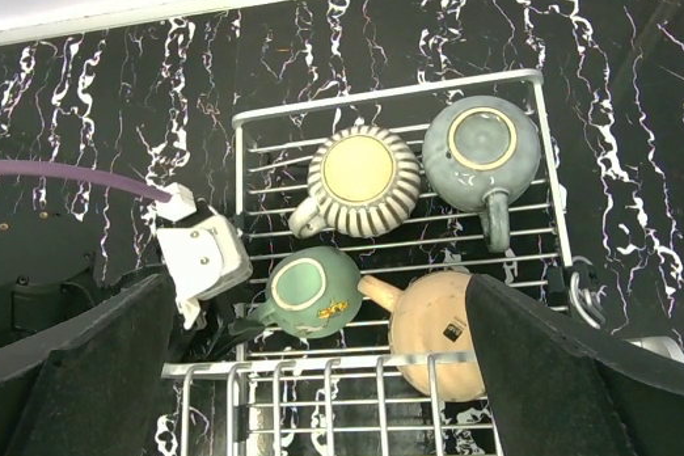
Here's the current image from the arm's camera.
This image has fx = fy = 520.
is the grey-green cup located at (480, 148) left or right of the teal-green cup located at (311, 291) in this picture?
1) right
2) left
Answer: 1
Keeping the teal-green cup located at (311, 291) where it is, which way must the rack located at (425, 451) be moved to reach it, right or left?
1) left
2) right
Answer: 1
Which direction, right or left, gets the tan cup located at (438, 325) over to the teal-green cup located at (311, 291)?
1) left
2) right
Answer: 1
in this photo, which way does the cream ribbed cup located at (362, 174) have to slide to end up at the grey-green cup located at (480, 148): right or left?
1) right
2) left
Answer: 1
